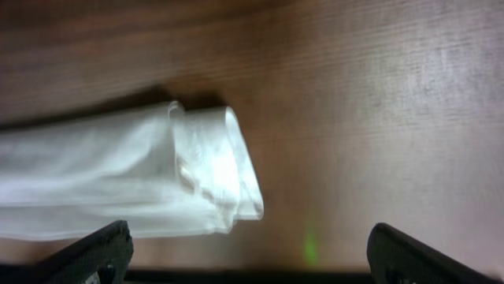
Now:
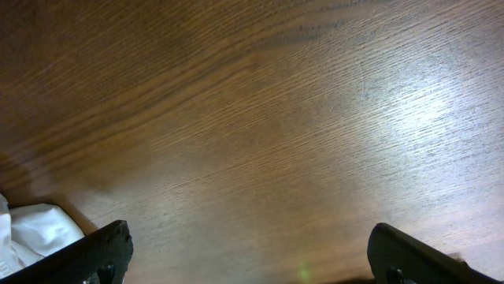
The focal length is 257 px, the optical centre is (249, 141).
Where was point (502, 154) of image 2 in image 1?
out of view
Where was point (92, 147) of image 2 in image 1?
[82, 48]
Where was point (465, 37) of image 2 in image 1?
out of view
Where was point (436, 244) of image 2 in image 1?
[492, 265]
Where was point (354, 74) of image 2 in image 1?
out of view
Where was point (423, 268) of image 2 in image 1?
on the gripper
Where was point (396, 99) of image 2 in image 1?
out of view
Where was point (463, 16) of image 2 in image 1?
out of view
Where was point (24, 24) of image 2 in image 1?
out of view
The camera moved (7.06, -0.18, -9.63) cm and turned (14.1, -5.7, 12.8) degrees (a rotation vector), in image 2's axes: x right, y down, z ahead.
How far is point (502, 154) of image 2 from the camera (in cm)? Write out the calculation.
In image 1: out of view, so can't triangulate
Estimated depth ≈ 21.8 cm
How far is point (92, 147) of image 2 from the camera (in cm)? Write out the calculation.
In image 1: (82, 48)
Lens distortion: small
With the camera's turn undone = (82, 48) rotated by (-14.1, 5.7, -12.8) degrees = (114, 150)
Parallax in x = 114 − 92 = 22 px
Pixels from centre = 114 − 249 = -135 px
Depth = (focal length × move right − pixels from centre × move ahead) ÷ parallax = (257 × 7.06 − (-135) × (-9.63)) ÷ 22 = (1814.42 − 1300.05) ÷ 22 = 514.37 ÷ 22 = 23.4 cm
